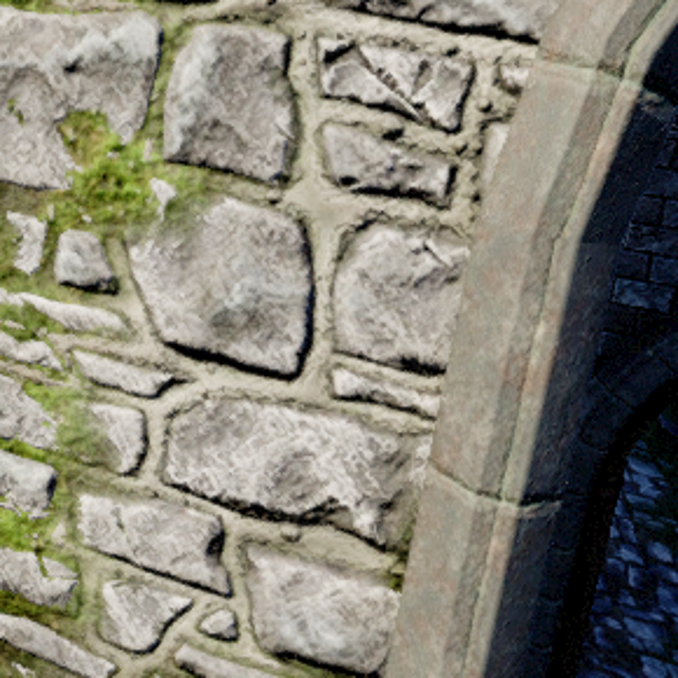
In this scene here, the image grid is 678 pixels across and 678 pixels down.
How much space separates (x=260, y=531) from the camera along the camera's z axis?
329cm

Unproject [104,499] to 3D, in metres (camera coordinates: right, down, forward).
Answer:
(-1.06, 0.71, 3.37)

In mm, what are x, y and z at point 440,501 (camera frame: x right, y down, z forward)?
(345, 577, 3011)

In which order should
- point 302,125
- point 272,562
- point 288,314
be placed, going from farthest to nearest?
point 272,562
point 288,314
point 302,125

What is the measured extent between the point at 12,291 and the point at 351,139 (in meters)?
1.65

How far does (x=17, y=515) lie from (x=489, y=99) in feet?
9.01

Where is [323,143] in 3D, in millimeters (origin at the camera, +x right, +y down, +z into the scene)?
(-64, -762, 2872)

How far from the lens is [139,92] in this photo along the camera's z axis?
2.90 meters

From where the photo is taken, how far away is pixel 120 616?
3.49 metres

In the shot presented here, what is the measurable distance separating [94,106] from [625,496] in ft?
31.2

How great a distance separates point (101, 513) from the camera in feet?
11.1

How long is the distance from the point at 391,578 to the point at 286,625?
504 mm

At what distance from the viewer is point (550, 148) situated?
2.59 m

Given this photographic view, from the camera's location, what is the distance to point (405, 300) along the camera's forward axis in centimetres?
298

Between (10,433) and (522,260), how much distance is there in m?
2.34

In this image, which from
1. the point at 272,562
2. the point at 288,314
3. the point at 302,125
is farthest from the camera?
the point at 272,562

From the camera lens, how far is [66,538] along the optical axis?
344 cm

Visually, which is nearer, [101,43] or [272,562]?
[101,43]

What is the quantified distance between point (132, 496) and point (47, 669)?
101cm

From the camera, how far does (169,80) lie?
2878 mm

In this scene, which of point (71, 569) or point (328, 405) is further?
point (71, 569)

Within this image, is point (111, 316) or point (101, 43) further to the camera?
point (111, 316)

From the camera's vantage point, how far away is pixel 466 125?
9.18 ft
